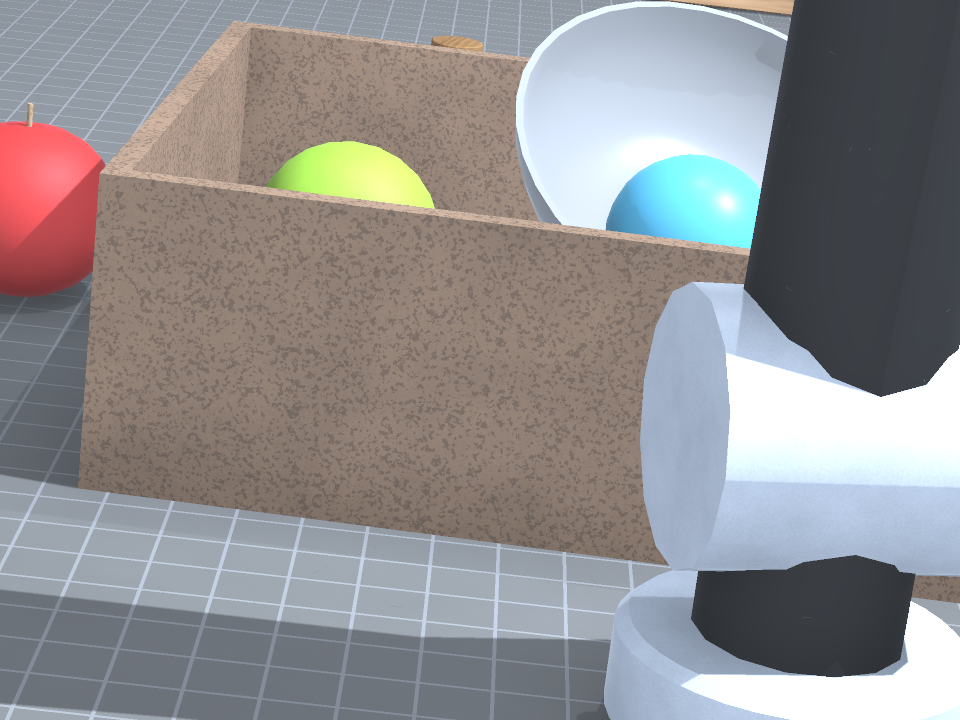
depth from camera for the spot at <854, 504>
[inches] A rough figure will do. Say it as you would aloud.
Twenty-nine inches.
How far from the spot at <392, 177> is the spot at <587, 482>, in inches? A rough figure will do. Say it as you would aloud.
Nine inches.
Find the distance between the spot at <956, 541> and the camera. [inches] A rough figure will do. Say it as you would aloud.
Thirty inches.
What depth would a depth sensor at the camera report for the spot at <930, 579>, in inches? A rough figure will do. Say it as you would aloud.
Thirty-seven inches.
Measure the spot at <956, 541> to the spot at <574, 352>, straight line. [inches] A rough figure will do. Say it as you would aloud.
Eight inches.
